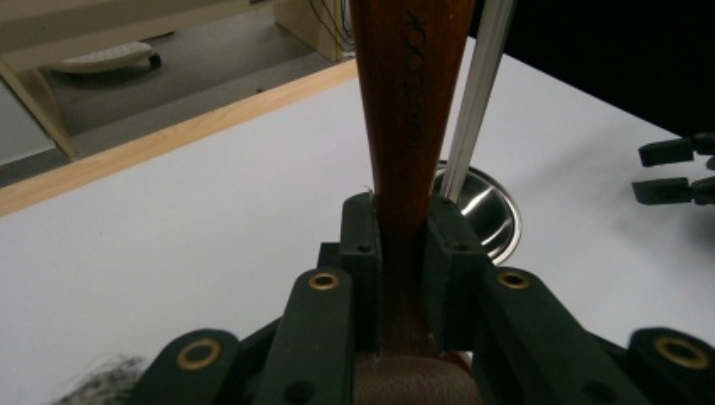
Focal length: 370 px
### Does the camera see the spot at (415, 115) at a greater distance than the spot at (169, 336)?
no

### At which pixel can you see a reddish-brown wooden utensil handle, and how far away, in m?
(405, 108), 0.071 metres

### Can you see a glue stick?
no

